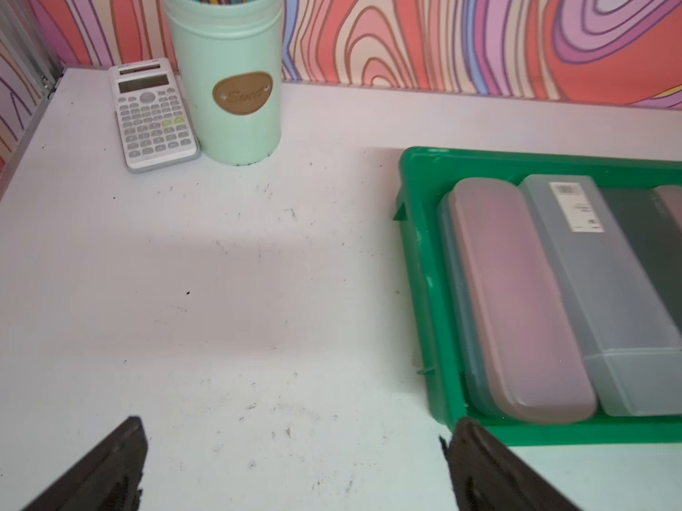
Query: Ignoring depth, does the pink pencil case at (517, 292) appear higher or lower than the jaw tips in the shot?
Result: In the shot, the pink pencil case at (517, 292) appears higher than the jaw tips.
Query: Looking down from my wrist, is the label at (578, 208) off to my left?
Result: nope
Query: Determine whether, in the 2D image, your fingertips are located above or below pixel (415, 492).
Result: The fingertips appear above pixel (415, 492) in the 2D image.
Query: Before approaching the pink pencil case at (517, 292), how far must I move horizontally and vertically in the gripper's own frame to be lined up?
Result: You'd move 20 centimetres to the right and 6 centimetres down.
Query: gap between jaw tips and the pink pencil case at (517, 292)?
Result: I estimate 27 centimetres.
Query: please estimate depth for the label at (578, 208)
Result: It's 31 centimetres away.
